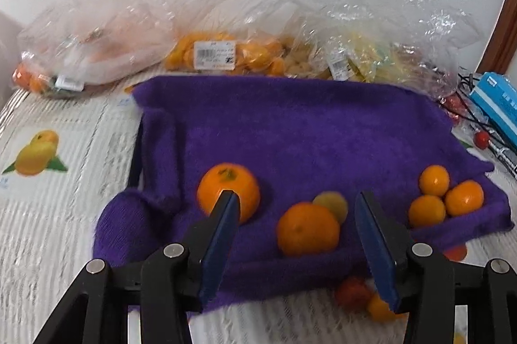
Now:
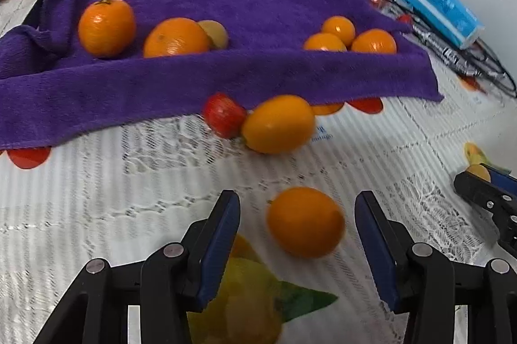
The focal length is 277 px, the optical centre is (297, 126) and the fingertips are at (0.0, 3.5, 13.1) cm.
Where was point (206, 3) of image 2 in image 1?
[310, 145]
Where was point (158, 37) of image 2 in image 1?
[293, 230]
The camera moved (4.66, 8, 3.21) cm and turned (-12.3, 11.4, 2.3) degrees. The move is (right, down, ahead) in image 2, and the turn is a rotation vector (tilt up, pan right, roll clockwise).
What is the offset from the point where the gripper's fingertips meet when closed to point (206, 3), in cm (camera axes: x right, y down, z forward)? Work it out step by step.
Same point in image 1: (310, 145)
Lens distortion: too large to triangulate
Estimated depth ~ 23.8 cm
Right of the camera ~ -8.8 cm
Down from the camera ~ -11.9 cm
From the fingertips = (right, down, depth) - fingertips = (-8.8, -11.9, 23.8) - (0.0, 3.5, 13.1) = (-8.8, -15.4, 10.7) cm
Would the fingertips close on that exact spot? no
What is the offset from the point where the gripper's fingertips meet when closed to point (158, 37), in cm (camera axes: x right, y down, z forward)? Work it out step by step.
Same point in image 1: (293, 230)
Lens distortion: too large to triangulate
Estimated depth ~ 14.1 cm
Right of the camera ~ -8.1 cm
Down from the camera ~ -5.2 cm
From the fingertips = (right, down, depth) - fingertips = (-8.1, -5.2, 14.1) - (0.0, 3.5, 13.1) = (-8.1, -8.7, 1.0) cm
Would the fingertips close on that exact spot? no
